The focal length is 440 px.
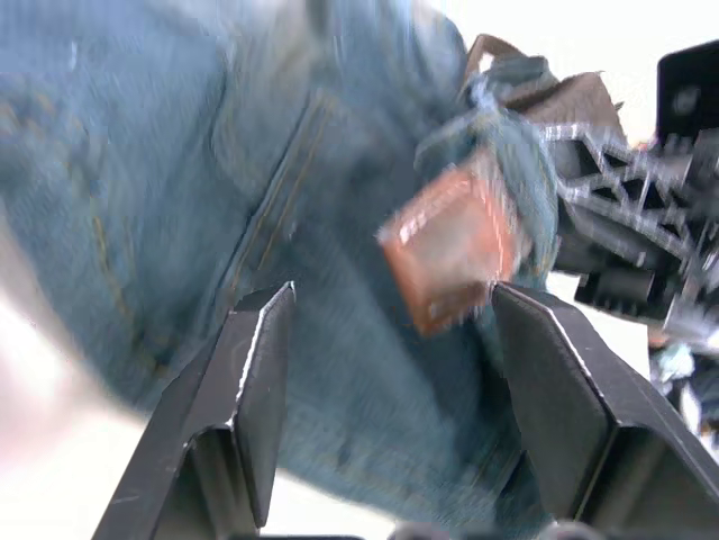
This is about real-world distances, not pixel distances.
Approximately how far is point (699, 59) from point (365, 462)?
0.184 metres

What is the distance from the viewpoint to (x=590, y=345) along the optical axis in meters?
0.070

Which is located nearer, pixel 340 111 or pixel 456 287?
pixel 456 287

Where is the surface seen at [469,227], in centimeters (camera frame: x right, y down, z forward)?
(2.6, -0.9, 10.6)

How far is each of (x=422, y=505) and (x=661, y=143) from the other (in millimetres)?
160

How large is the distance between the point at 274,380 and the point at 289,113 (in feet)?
0.433

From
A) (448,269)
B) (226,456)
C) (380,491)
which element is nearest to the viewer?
(226,456)

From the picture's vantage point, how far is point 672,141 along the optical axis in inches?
6.43

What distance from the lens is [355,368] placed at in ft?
0.508

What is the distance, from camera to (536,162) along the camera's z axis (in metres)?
0.109

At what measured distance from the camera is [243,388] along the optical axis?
6.4cm

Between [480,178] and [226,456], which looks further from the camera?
[480,178]

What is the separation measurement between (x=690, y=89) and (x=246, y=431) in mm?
189

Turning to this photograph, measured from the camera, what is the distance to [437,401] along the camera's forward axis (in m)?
0.164

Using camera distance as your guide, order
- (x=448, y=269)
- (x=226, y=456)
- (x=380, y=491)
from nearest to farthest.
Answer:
(x=226, y=456) → (x=448, y=269) → (x=380, y=491)

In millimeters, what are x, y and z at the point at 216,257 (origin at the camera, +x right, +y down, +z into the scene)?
(-43, -3, 135)

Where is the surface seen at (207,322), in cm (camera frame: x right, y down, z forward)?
(-4.3, 1.5, 12.6)

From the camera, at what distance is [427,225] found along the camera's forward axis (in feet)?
0.341

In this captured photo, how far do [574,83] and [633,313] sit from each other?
0.268 feet

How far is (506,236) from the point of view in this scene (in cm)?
11.0

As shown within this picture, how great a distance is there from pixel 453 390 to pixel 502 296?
0.079 meters

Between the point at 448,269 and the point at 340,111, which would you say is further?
the point at 340,111

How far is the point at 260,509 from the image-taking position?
0.069 meters
